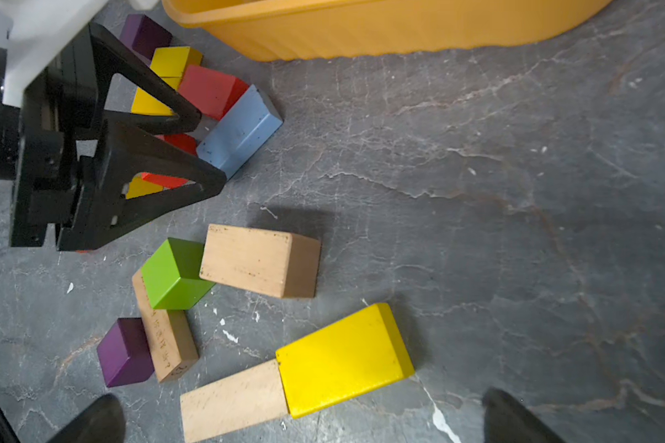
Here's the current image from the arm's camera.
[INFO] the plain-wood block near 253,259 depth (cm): 18.8
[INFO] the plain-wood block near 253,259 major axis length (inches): 2.5
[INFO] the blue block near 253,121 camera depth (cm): 23.0
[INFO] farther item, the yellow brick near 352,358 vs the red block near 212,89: red block
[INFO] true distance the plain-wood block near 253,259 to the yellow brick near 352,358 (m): 0.065
